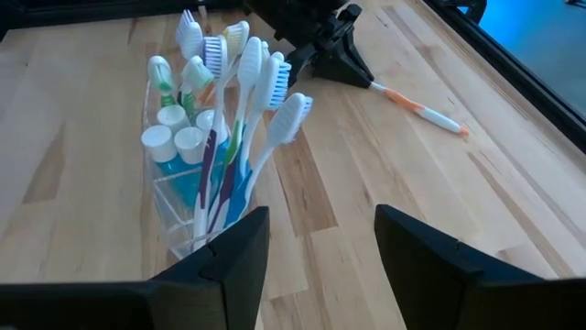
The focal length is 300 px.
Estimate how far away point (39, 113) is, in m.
0.36
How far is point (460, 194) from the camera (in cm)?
31.2
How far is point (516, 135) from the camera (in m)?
0.36
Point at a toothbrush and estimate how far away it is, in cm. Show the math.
Position in the image: (430, 115)
Endpoints: (371, 84), (467, 134)
Apparent size = √((467 − 371)² + (134 − 84)²) = 108 px
Actual size ≈ 13.9 cm
Distance = focal length × actual size / apparent size = 300 × 13.9 / 108 = 38.6 cm
